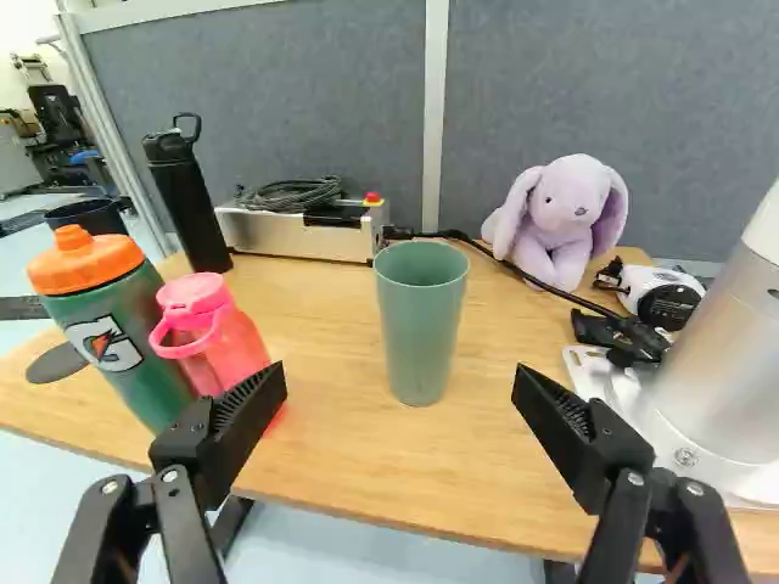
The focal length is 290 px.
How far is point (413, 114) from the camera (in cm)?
60.1
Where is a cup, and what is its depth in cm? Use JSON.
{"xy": [421, 323], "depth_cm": 24.4}
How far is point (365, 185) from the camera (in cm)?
69.7
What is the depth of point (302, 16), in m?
0.54
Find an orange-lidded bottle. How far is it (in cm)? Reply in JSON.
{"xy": [128, 323], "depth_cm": 21.0}
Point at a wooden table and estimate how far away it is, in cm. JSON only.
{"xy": [335, 420], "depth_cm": 30.3}
